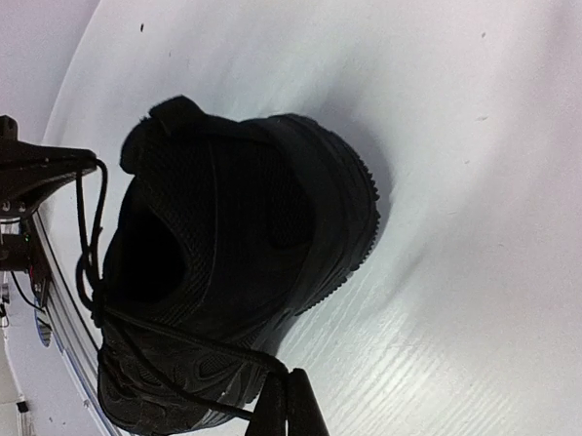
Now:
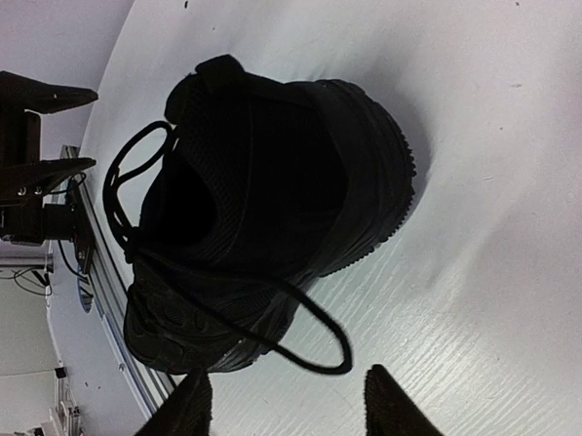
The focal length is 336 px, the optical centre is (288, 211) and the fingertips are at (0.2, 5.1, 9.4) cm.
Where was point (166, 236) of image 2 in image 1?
[133, 291]
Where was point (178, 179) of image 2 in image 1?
[142, 228]
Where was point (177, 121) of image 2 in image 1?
[136, 167]
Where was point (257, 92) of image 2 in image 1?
[216, 131]
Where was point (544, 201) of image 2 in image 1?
[510, 233]
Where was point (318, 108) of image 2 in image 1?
[277, 144]
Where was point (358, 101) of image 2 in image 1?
[315, 134]
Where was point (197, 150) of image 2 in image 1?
[160, 196]
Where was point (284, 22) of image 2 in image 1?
[243, 50]
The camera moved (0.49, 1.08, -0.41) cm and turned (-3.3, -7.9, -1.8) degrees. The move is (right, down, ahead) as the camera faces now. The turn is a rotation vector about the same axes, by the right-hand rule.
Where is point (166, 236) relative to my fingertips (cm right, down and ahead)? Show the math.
In image 1: (133, 291)
Lens distortion: too large to triangulate
Depth ≈ 15.3 cm
Right of the camera ≈ -5.8 cm
Down from the camera ≈ 1.2 cm
Offset = (right, down, depth) - fingertips = (-5.8, 1.2, 15.3) - (0.2, 5.1, 9.4) = (-6.0, -3.9, 5.9) cm
Would the fingertips close on that exact spot? no
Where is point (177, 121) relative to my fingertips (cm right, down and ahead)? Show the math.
In image 1: (136, 167)
Lens distortion: too large to triangulate
Depth ≈ 10.9 cm
Right of the camera ≈ -3.8 cm
Down from the camera ≈ -3.1 cm
Offset = (right, down, depth) - fingertips = (-3.8, -3.1, 10.9) - (0.2, 5.1, 9.4) = (-4.0, -8.2, 1.5) cm
Would the fingertips close on that exact spot? no
